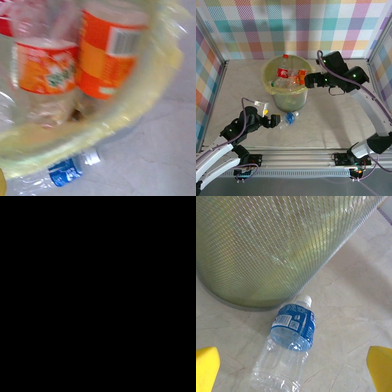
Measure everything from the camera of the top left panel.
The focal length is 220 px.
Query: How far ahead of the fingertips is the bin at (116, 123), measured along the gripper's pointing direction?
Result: 5.4 centimetres
